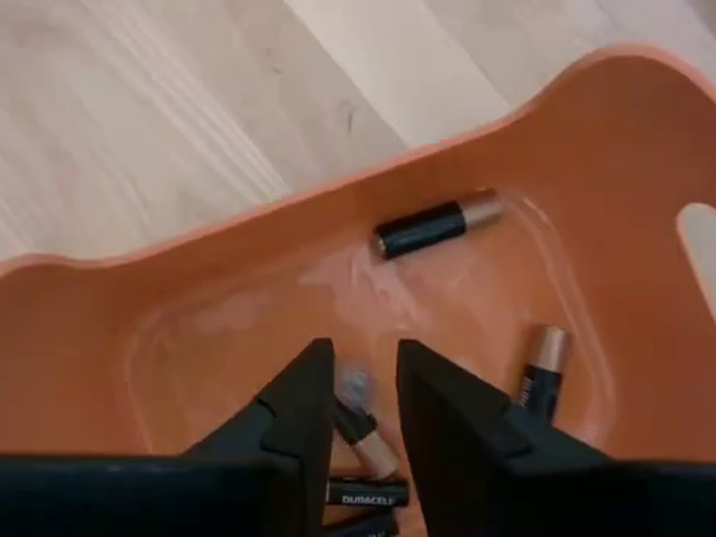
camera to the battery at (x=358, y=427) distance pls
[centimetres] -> 17.4 cm.
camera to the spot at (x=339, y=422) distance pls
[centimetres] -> 17.3 cm.
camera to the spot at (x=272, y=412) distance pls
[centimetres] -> 6.8 cm.
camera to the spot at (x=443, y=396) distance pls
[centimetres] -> 7.7 cm.
